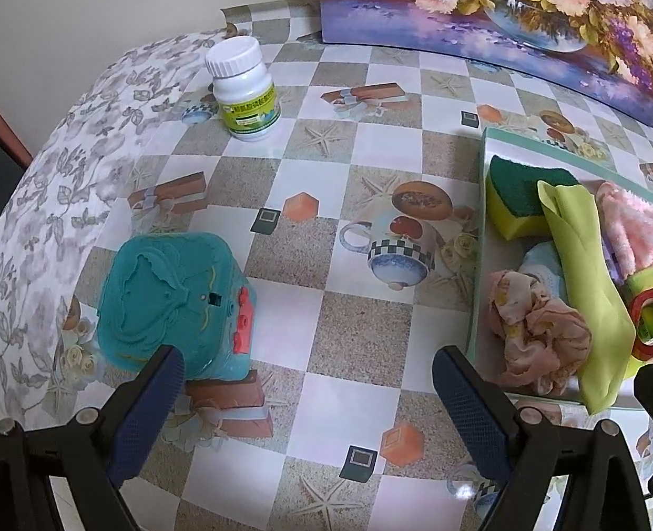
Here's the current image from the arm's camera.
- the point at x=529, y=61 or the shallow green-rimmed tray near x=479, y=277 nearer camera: shallow green-rimmed tray near x=479, y=277
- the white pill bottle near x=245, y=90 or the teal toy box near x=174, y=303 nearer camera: teal toy box
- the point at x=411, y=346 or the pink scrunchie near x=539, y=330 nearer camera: pink scrunchie near x=539, y=330
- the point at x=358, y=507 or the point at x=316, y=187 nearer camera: point at x=358, y=507
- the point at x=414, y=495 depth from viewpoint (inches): 6.8
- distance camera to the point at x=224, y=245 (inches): 6.7
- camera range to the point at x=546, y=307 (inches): 6.2
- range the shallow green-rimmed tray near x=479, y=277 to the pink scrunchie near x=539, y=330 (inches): 2.4
